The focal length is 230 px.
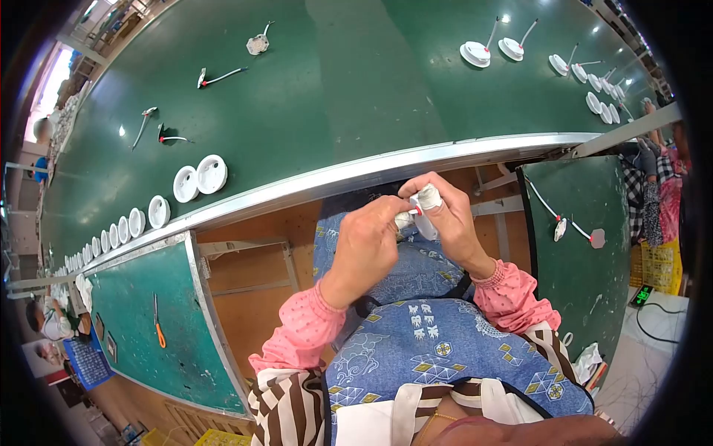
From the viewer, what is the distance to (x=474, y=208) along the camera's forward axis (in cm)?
68.8

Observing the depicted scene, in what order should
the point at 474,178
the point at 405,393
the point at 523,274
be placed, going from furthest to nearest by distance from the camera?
the point at 474,178
the point at 523,274
the point at 405,393

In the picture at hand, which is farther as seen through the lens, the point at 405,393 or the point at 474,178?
the point at 474,178

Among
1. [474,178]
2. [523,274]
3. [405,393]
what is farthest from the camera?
[474,178]

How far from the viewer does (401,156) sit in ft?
1.139

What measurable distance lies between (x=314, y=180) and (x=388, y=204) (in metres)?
0.157

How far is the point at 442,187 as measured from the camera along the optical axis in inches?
9.80

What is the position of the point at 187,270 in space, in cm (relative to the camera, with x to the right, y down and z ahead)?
(-35.2, 9.3, 39.4)

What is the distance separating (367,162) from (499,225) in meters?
0.838

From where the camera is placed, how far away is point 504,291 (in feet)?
0.879

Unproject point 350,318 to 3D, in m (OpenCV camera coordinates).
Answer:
(0.002, 0.174, 0.413)

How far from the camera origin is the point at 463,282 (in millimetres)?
395

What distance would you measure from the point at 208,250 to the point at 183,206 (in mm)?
135

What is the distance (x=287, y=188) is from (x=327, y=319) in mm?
209

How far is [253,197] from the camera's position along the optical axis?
0.355 metres

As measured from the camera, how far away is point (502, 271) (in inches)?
10.51

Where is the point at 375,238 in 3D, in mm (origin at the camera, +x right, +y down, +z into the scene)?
(26, 11, 230)

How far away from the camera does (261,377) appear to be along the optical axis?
285mm

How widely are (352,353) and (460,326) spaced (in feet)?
0.484

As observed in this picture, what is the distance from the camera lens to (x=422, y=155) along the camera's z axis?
0.341 meters

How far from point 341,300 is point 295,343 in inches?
4.04
